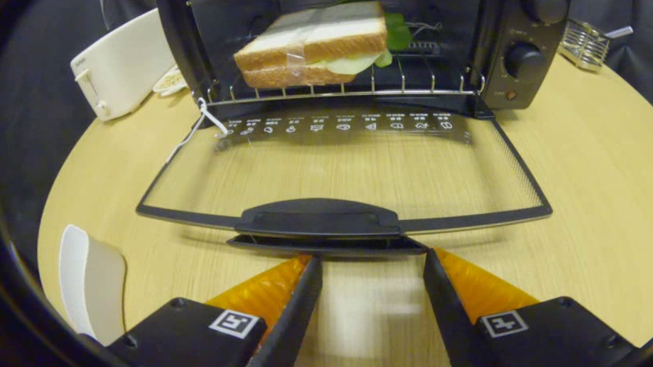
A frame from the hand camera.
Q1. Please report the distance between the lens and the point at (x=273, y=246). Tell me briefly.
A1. I'd say 0.151 meters.

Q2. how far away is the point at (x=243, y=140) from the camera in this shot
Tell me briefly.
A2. Estimated at 0.236 meters.

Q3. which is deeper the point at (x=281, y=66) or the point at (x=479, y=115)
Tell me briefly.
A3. The point at (x=479, y=115).

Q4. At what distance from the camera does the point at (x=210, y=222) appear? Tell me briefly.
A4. 0.149 meters, roughly.

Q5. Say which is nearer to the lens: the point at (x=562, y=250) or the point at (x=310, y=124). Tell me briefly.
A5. The point at (x=562, y=250) is the nearer one.

